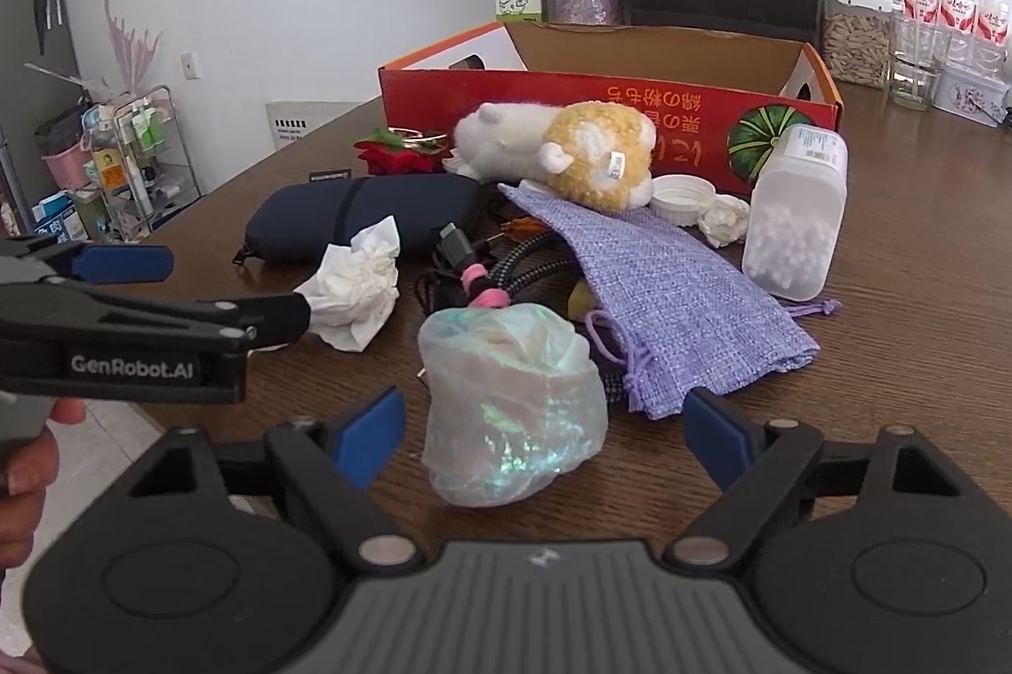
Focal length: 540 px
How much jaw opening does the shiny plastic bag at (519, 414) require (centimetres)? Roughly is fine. Approximately 5 centimetres
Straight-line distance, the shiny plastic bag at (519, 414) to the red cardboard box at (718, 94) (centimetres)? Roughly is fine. Approximately 25 centimetres
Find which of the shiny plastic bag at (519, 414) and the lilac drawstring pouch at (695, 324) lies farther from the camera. The lilac drawstring pouch
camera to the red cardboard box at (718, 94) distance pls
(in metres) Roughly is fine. Approximately 0.30 metres
